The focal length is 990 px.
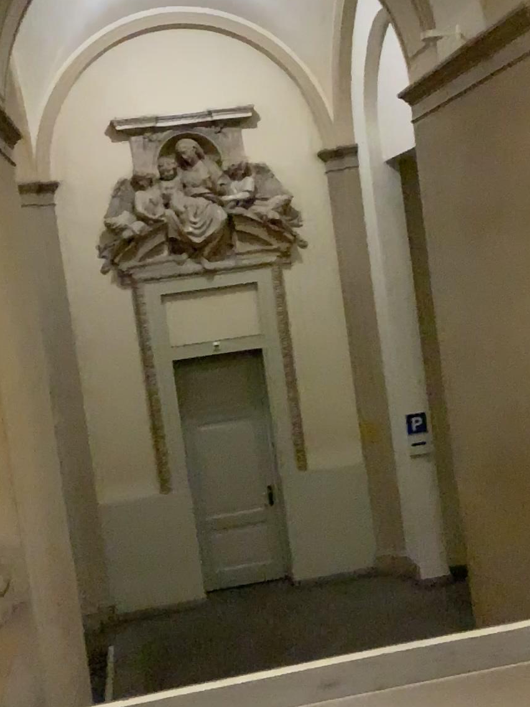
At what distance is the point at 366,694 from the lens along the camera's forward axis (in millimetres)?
3275

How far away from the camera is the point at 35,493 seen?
504 centimetres

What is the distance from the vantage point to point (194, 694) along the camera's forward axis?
342cm

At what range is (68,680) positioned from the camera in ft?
15.8

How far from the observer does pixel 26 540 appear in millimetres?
4913
